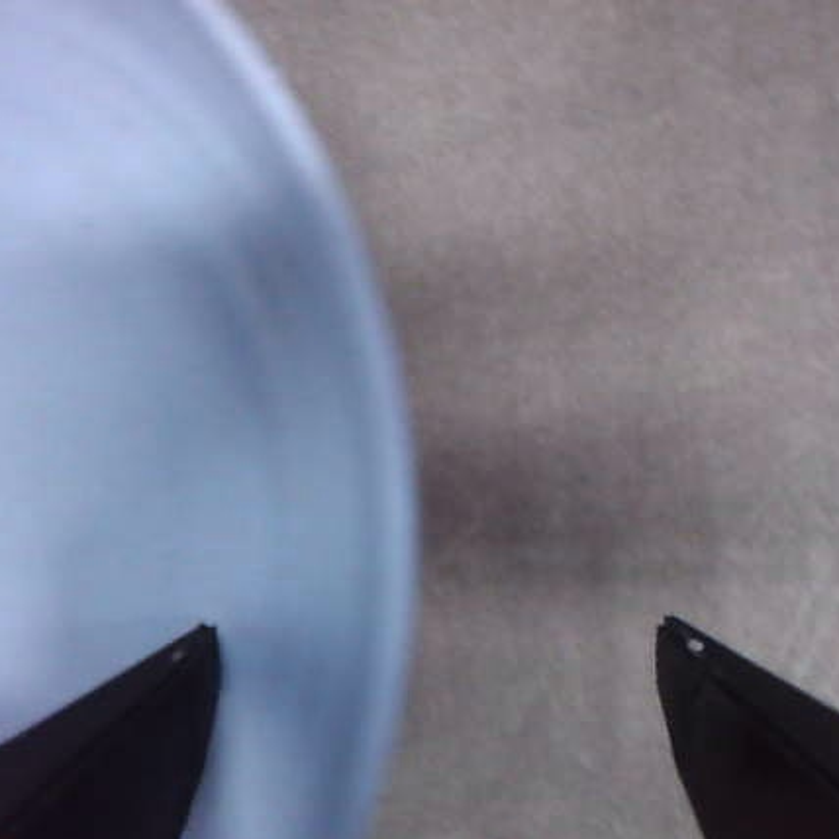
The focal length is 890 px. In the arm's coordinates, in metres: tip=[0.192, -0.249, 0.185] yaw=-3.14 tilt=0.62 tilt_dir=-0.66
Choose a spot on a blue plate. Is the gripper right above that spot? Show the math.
Blue plate: pixel (34, 434)
Where the gripper would land: (711, 558)
Gap right in the image ≈ -0.080 m
Gap up in the image ≈ 0.035 m
Image right, in the arm's axes = (cos(yaw), sin(yaw)) = (cos(-3.14), sin(-3.14)) = (-1.000, -0.002)
Image up, in the arm's axes = (-sin(yaw), cos(yaw)) = (0.002, -1.000)
Move = gap right * image right + gap up * image up = -0.080 * (-1.000, -0.002) + 0.035 * (0.002, -1.000) = (0.080, -0.035) m
Goal = tip + move = (0.192, -0.249) + (0.080, -0.035) = (0.272, -0.284) m
Length of the move = sqrt(0.080^2 + (-0.035)^2) = 0.087 m
Lined up (within 0.02 m)? 0.087 >= 0.02, so no
